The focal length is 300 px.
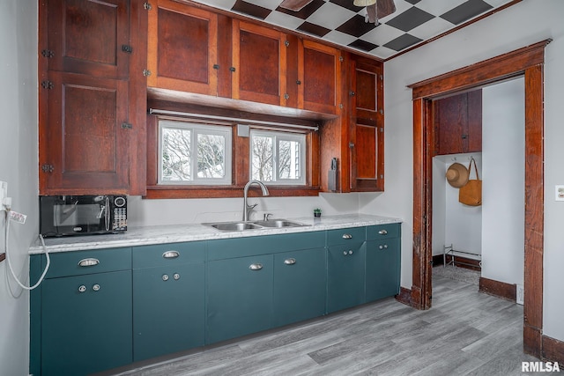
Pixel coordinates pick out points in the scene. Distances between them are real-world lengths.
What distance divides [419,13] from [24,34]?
275 cm

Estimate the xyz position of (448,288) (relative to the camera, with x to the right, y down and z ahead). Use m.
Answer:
(2.04, 1.23, 3.67)

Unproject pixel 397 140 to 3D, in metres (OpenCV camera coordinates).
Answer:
(1.26, -0.52, 3.29)

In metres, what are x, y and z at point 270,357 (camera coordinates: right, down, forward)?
(-0.09, 1.23, 2.18)

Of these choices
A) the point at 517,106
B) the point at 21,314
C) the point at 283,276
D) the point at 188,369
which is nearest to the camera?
the point at 21,314

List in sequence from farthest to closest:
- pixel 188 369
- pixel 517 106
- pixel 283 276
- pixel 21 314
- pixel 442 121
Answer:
pixel 442 121 > pixel 517 106 > pixel 283 276 > pixel 188 369 > pixel 21 314

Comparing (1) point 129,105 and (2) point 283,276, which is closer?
(1) point 129,105

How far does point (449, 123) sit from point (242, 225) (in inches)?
138

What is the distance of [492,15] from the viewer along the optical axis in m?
2.47

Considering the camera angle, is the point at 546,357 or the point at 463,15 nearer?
the point at 546,357

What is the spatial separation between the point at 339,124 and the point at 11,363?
2.93 m

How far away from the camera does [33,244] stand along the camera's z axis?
175cm

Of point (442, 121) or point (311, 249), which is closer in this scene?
point (311, 249)

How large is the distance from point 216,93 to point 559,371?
10.3 feet

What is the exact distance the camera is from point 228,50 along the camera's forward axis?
8.09 feet

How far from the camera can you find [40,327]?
5.59 ft

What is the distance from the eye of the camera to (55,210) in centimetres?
190

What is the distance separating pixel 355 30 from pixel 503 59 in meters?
1.22

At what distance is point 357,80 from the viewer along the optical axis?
323cm

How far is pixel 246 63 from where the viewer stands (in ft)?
8.33

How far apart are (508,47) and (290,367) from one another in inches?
115

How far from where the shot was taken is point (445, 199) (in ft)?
15.8

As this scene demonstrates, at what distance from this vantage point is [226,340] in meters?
2.29
